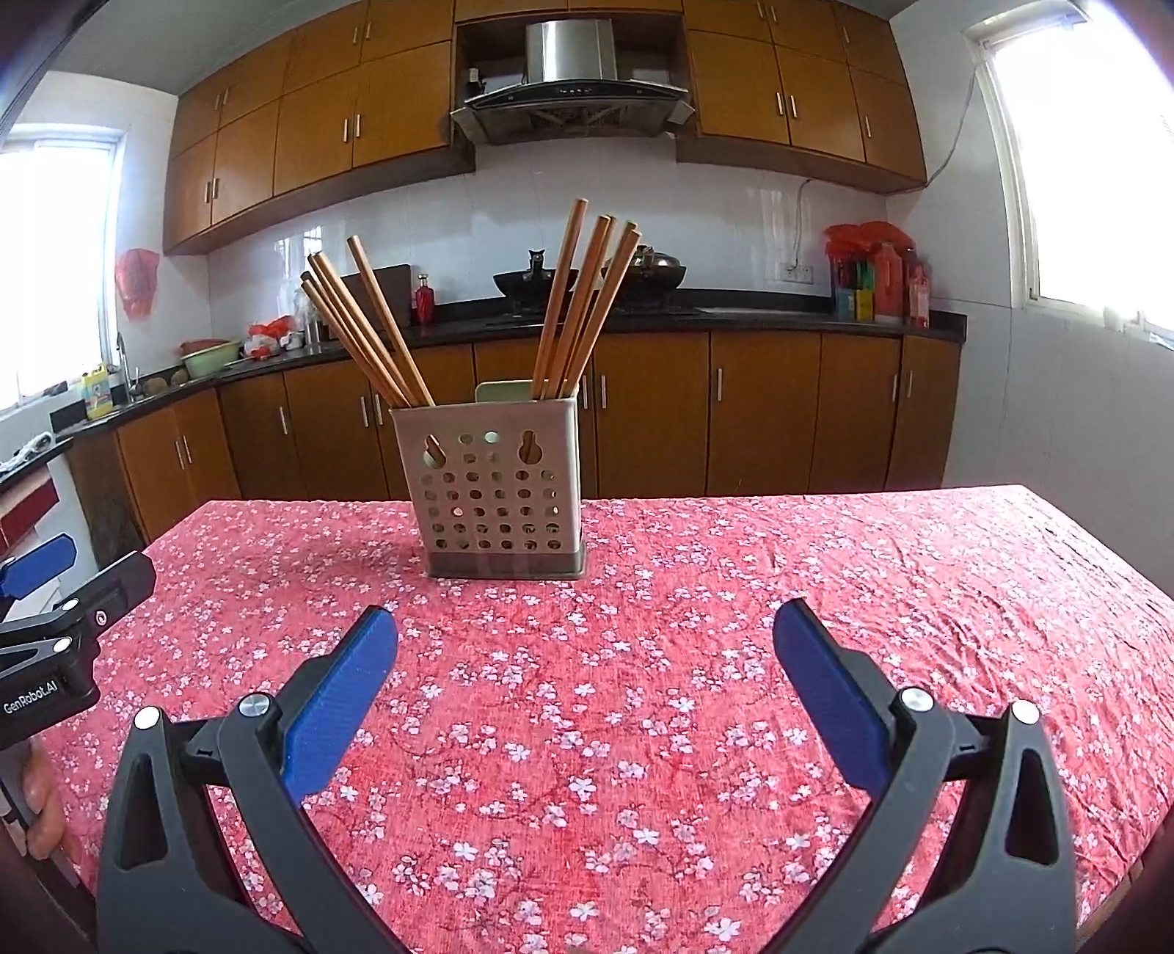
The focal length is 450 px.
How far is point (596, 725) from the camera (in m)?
0.216
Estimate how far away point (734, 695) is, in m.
0.226
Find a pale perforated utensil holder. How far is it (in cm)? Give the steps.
Position in the image: (499, 508)
Edges: (483, 383), (494, 577)
Span in pixels = sqrt((494 - 483)^2 + (577 - 383)^2) = 194 px
True span ≈ 15.4 cm
Depth = focal length * true span / span in pixels = 450 * 15.4 / 194 = 35.7 cm
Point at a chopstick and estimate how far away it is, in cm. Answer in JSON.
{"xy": [601, 233], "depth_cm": 22.0}
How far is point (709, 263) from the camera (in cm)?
177.3
